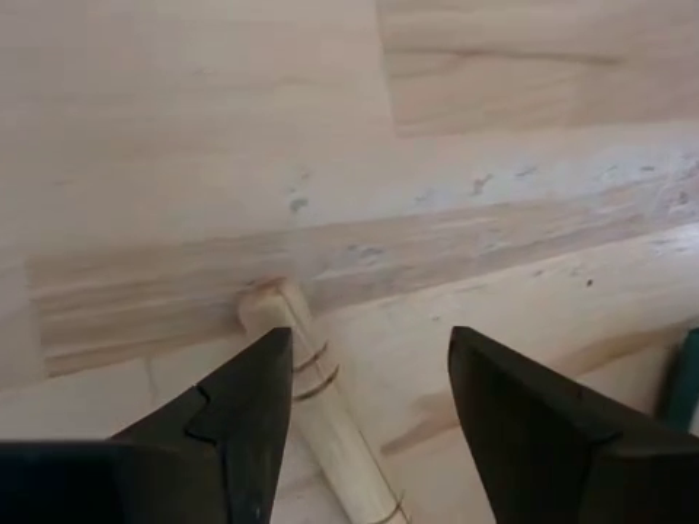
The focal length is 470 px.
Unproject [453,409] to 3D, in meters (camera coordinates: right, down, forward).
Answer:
(0.034, 0.048, 0.156)

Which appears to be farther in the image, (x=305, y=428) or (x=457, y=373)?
(x=305, y=428)

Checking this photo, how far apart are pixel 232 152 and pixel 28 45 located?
49mm

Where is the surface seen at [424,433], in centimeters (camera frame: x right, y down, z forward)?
(2.4, 5.4, 15.0)

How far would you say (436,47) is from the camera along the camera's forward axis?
0.15 meters

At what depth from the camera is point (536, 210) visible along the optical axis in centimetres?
17.5

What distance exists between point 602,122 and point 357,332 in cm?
13.6

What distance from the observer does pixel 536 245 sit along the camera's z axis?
0.17 m

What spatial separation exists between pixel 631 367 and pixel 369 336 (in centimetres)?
13.1

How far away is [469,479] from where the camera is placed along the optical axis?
0.524 feet

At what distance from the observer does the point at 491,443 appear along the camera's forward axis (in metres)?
0.09

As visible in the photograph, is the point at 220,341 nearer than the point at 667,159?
Yes

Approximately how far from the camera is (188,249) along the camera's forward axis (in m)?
0.12

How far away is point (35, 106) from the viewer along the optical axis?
9.8 centimetres

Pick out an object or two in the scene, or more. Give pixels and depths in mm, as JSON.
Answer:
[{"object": "rake handle", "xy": [318, 396], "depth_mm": 126}]

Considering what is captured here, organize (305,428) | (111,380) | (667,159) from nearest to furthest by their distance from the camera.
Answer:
(111,380) → (305,428) → (667,159)

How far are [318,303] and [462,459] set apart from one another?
0.08 metres

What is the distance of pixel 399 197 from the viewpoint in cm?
14.5
